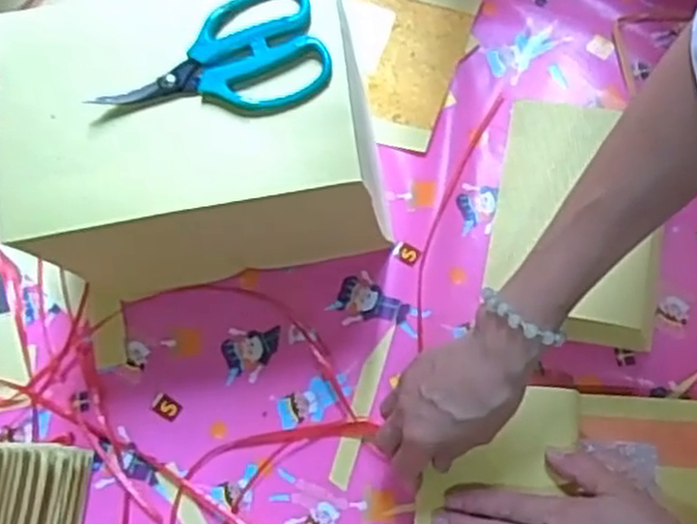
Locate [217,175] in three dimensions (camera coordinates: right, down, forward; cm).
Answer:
(-8.1, -5.4, 49.9)

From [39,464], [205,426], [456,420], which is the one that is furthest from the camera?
[205,426]

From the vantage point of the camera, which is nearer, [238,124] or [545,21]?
[238,124]

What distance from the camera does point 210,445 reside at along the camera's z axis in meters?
0.610

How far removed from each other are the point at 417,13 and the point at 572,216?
13.28 inches

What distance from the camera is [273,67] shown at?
0.508 m

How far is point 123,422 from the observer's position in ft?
2.058

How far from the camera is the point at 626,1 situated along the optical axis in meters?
0.658

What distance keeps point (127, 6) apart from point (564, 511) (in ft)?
1.456

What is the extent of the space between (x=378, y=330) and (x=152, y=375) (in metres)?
0.184

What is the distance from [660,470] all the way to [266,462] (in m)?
0.292

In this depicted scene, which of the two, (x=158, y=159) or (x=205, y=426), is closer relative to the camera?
(x=158, y=159)

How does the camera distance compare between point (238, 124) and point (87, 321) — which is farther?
point (87, 321)

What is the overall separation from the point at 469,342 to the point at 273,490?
21.1 centimetres

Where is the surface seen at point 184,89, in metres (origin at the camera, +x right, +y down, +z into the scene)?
(-0.104, -0.111, 0.515)

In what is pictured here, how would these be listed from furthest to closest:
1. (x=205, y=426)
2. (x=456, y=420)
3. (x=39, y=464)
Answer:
(x=205, y=426) → (x=39, y=464) → (x=456, y=420)

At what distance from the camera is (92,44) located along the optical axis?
53.6cm

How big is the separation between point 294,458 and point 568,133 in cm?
32.0

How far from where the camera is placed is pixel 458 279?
61.9 cm

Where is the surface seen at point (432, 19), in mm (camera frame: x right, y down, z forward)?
(75, -215, 682)

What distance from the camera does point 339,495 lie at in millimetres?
581

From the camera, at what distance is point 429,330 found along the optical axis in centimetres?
61.0

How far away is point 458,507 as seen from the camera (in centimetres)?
53.0
